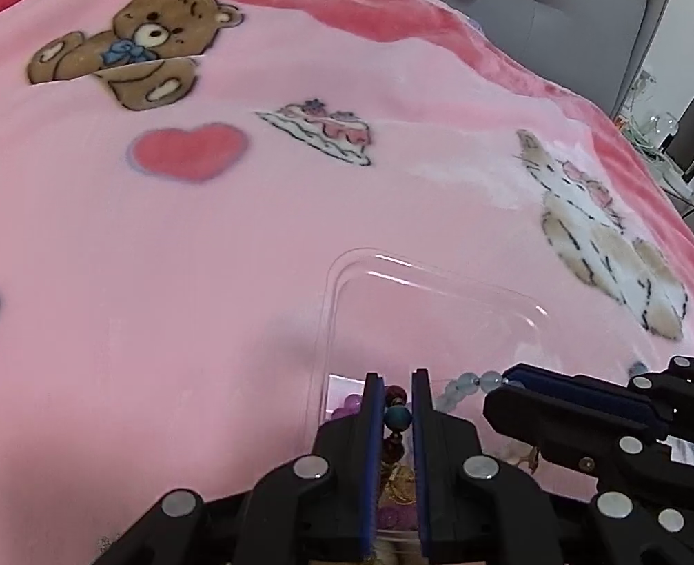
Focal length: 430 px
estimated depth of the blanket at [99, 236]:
20 cm
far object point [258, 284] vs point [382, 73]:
point [382, 73]
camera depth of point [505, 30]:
67 cm
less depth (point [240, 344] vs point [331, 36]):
point [240, 344]
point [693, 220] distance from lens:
86 cm
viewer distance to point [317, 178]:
28 cm
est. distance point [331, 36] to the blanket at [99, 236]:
34 cm
